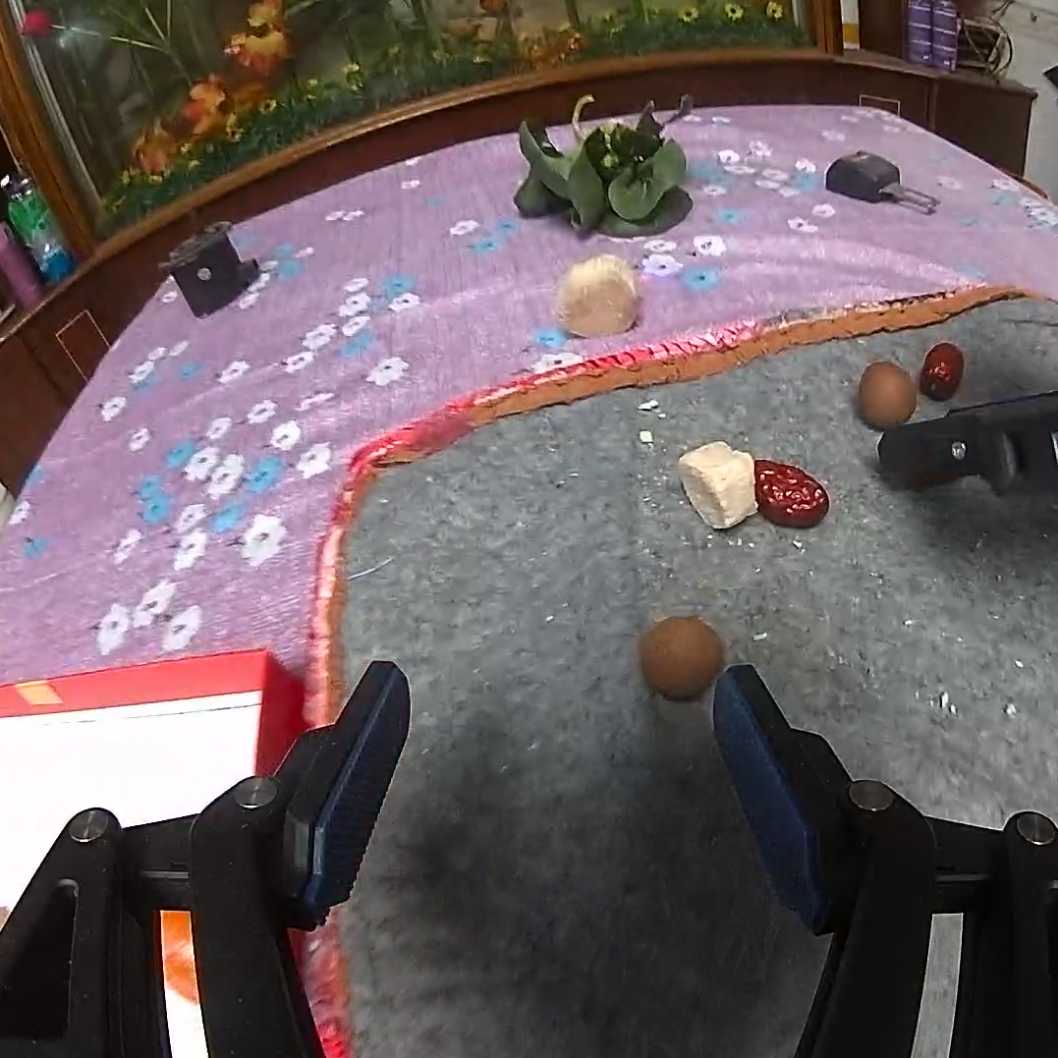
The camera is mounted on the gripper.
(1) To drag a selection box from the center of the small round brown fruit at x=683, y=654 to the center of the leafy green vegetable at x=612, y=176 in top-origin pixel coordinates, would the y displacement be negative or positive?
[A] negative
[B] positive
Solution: A
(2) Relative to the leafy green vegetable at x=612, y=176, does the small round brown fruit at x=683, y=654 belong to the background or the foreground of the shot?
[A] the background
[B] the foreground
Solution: B
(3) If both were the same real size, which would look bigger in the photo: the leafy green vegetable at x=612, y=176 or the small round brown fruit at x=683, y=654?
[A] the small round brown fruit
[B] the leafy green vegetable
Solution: A
